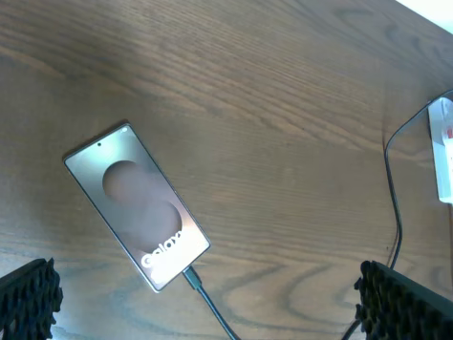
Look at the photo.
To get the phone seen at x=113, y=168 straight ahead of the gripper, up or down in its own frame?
down
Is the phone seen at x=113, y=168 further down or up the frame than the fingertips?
up
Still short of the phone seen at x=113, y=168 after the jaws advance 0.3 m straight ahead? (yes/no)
no
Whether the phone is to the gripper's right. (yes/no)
no
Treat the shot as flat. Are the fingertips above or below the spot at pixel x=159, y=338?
above
